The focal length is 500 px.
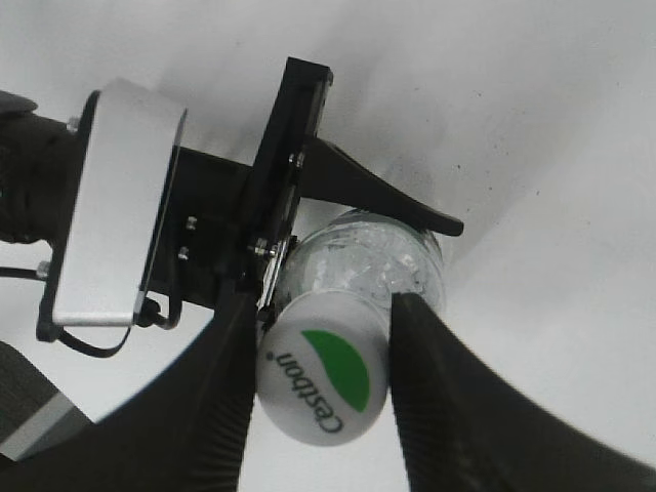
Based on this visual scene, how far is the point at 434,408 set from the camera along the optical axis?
3.22 inches

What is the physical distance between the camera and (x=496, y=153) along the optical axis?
0.259 m

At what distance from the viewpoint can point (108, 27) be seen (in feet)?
0.977

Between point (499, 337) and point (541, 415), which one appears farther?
point (499, 337)

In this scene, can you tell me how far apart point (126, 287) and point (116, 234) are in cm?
1.5

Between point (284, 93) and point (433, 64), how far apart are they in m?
0.093

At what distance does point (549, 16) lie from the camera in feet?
0.803

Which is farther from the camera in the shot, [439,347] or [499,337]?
[499,337]

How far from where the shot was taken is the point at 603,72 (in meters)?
0.242

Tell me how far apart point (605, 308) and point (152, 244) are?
0.727ft

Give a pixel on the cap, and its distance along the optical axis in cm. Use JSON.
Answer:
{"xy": [323, 382], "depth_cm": 10.5}

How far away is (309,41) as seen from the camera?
0.273 meters

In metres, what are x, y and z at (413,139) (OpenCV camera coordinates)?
(0.044, -0.046, 0.268)

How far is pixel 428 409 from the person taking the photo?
86 millimetres

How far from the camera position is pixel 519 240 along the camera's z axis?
262 mm

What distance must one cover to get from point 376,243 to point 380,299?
0.022 metres

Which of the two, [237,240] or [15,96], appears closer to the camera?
[237,240]

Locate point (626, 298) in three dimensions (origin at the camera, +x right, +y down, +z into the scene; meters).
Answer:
(0.146, 0.036, 0.251)
